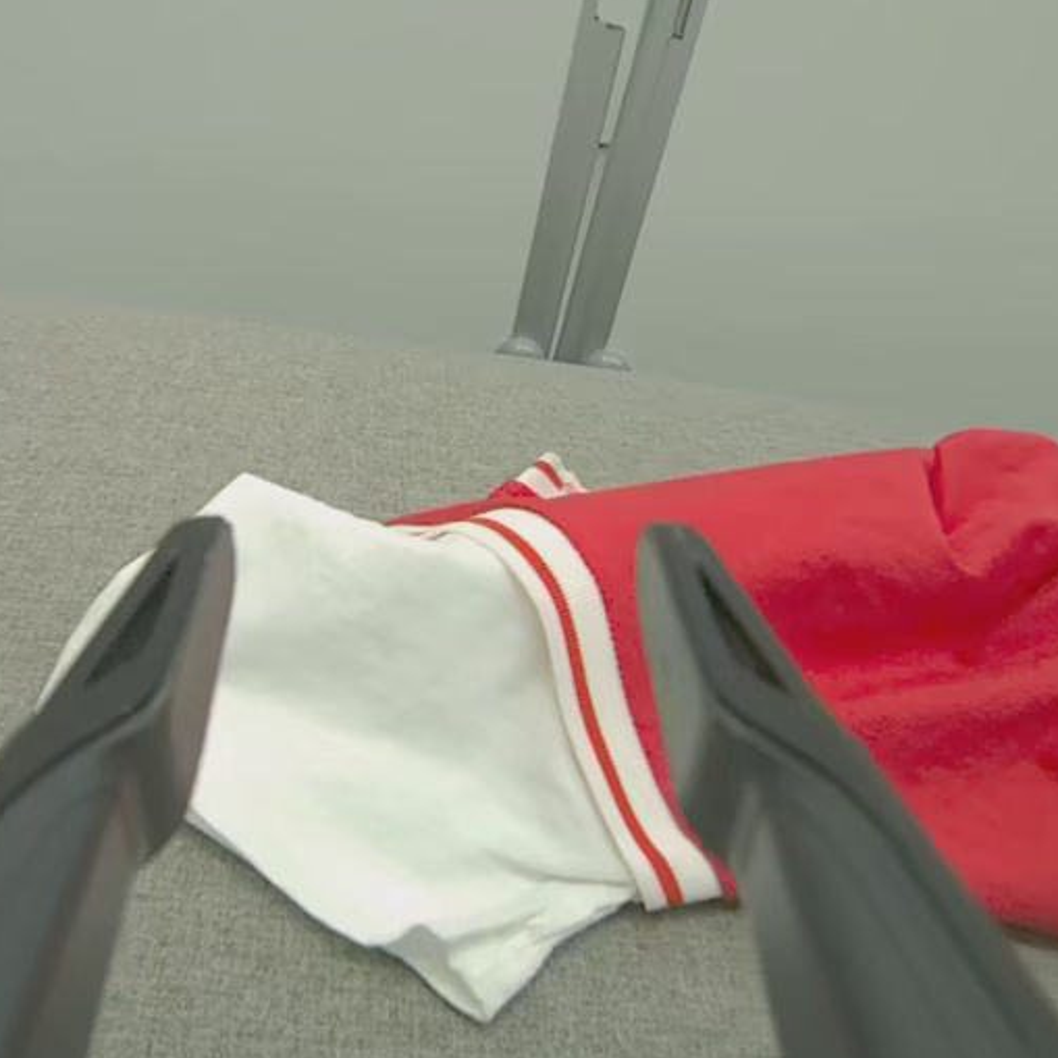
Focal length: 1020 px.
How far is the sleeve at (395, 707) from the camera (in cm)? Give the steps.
True span ≈ 11.5 cm
Opposite edges: (307, 497), (515, 993)
Span in the image = √((515 - 307)² + (993 - 497)²) = 538 px
Distance from the camera = focal length · true span / span in the image = 1020 · 11.5 / 538 = 21.8 cm
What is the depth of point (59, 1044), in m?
0.067
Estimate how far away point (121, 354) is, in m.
0.408
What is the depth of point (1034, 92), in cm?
68.2
